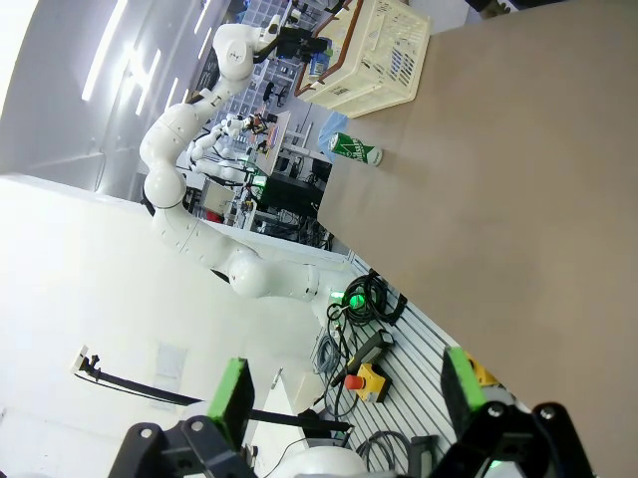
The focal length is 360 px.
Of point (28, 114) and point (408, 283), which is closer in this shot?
point (408, 283)

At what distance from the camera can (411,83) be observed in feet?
2.709

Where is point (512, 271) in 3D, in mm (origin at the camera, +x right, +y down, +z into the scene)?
(296, 31, 467)

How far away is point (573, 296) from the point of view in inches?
13.92

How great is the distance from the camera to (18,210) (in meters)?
1.104

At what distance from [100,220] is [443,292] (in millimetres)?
1181

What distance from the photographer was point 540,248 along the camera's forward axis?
1.383 ft

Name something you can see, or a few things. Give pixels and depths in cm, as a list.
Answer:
- basket [370,49]: 73.9 cm

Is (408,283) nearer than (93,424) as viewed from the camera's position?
Yes

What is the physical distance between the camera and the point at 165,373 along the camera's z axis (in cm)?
136.9

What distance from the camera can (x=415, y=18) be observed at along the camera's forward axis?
0.775m

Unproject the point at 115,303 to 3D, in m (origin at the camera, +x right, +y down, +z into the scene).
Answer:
(-0.753, 0.208, 1.265)

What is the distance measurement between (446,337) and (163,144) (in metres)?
0.796

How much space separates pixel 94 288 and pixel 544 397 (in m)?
1.429

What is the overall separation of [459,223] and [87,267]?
127.6cm

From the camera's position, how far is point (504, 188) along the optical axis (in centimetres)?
51.0

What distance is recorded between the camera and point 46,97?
1.982 m

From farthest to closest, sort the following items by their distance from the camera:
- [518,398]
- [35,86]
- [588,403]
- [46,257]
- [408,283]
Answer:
[35,86]
[46,257]
[408,283]
[518,398]
[588,403]
